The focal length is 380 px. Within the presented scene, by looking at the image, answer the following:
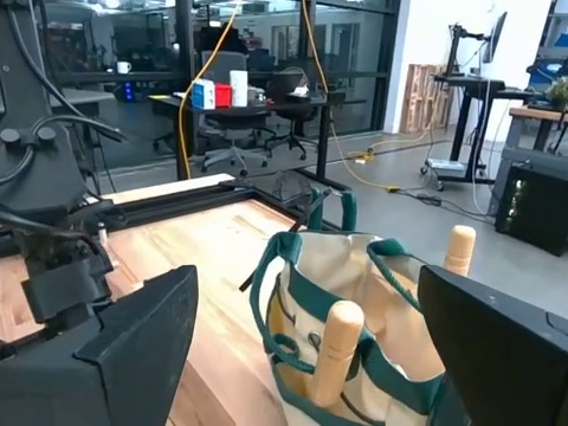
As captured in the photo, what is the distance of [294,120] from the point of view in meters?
3.854

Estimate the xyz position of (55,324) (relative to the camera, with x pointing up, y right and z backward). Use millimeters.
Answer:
(-91, -186, -305)

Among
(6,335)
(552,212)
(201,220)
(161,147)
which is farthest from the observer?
(161,147)

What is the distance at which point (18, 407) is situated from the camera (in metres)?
0.041

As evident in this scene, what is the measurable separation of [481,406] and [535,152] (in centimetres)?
297.9

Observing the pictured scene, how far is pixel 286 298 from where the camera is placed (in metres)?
0.278

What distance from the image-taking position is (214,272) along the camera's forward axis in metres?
0.533

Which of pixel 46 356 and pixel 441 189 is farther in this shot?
pixel 441 189

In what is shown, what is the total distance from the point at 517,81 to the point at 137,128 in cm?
338.3

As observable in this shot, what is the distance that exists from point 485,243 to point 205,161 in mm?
2425

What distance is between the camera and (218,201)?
0.754 meters

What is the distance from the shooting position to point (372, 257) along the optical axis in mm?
320

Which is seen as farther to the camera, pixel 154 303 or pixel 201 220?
pixel 201 220

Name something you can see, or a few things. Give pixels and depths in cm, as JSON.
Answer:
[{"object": "bag", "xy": [386, 392], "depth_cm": 19.1}]

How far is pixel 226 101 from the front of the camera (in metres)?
2.373

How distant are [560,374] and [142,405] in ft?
0.238

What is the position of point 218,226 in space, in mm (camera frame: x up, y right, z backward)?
(-24, -115, -669)

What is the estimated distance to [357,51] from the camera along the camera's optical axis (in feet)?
15.695
